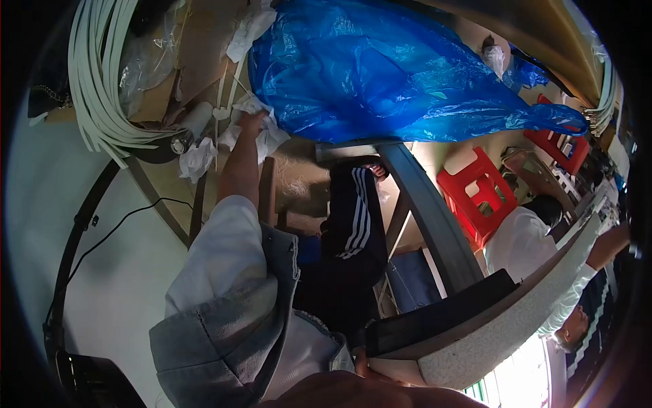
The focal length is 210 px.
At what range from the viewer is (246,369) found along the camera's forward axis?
0.119 m

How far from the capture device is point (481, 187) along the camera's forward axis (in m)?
1.078

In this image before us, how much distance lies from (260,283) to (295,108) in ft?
1.715

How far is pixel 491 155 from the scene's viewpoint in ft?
3.159

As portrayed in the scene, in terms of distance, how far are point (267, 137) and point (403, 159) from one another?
49.4 centimetres

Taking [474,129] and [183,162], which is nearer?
[474,129]

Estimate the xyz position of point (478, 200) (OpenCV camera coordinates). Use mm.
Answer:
(1001, -29, 1096)

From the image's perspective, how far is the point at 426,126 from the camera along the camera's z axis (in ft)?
2.033

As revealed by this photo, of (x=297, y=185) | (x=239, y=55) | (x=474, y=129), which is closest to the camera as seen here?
(x=239, y=55)

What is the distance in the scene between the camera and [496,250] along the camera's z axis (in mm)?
706

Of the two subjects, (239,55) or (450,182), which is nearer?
(239,55)

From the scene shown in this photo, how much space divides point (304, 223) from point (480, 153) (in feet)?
3.421

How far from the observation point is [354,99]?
441 millimetres

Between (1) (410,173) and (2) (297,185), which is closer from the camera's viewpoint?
(1) (410,173)

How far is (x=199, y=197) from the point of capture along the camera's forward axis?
669mm

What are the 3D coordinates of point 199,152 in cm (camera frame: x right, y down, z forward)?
(-46.1, -19.2, 64.9)

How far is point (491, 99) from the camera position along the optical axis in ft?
1.231

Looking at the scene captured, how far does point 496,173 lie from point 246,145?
118.2cm

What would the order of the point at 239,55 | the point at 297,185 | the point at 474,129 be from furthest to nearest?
the point at 297,185
the point at 474,129
the point at 239,55

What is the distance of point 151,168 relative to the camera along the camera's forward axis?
0.708 m

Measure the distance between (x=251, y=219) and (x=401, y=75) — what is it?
1.571 ft

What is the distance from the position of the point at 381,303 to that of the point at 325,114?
100.5 centimetres

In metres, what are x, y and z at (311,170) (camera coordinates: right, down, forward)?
(-0.059, -0.145, 0.859)
